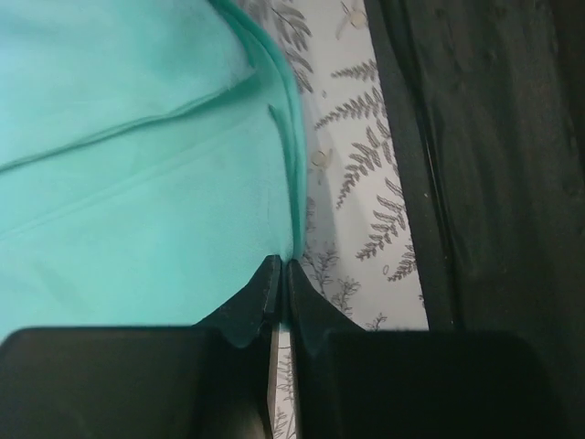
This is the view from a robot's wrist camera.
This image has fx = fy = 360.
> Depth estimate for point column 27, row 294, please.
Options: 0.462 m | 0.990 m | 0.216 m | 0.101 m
0.216 m
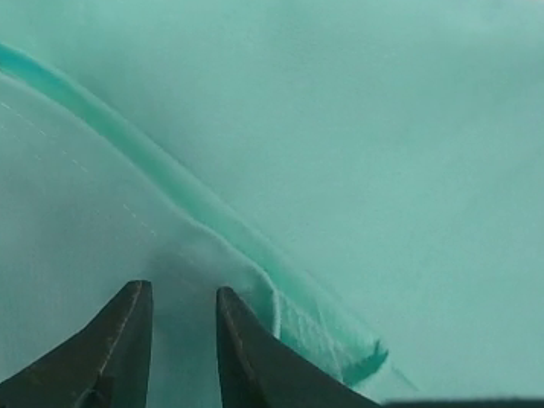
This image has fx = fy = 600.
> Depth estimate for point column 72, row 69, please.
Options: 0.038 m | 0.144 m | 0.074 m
0.144 m
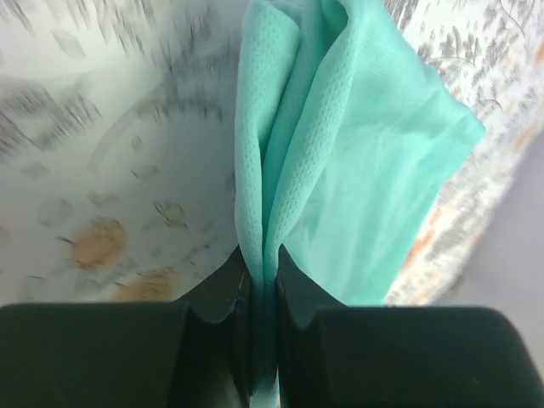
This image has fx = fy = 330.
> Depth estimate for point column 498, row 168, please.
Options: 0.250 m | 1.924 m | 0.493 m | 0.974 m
0.493 m
